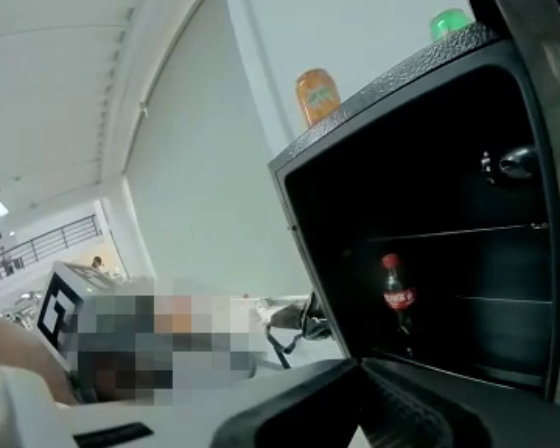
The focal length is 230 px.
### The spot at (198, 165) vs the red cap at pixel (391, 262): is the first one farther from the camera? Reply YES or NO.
YES.

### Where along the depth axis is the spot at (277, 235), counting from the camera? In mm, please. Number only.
1171

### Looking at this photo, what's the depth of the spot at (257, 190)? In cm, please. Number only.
116.8

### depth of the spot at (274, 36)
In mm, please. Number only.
722

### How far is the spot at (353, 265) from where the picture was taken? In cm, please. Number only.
39.7

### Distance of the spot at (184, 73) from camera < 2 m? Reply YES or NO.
YES.

